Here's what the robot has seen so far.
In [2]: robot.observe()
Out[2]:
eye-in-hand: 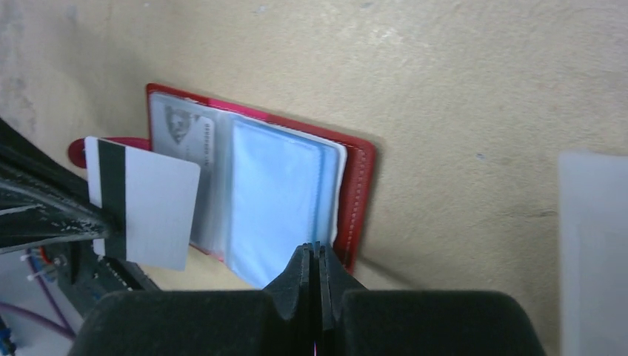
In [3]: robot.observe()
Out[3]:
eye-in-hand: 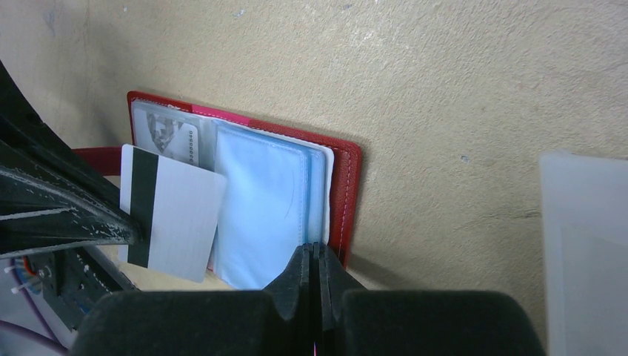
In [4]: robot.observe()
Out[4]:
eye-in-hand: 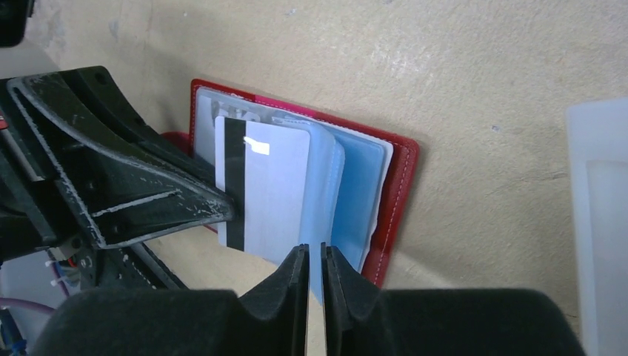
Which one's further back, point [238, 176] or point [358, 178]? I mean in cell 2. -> Point [238, 176].
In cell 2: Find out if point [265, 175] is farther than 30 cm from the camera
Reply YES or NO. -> NO.
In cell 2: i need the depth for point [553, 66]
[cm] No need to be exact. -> Approx. 10 cm.
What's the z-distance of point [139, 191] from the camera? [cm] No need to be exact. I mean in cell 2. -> Approx. 17 cm.
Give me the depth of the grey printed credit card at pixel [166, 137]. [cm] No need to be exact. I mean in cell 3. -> Approx. 18 cm.
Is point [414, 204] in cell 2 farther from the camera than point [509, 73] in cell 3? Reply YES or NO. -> YES.
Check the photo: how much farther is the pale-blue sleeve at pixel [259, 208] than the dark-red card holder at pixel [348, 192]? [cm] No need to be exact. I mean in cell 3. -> Approx. 2 cm.
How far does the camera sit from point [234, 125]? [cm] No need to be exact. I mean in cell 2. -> Approx. 16 cm.
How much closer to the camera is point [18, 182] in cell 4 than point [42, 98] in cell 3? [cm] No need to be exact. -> 11 cm.
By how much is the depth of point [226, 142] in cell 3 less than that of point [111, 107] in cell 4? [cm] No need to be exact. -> 3 cm.
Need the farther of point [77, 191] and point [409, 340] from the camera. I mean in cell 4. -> Point [77, 191].
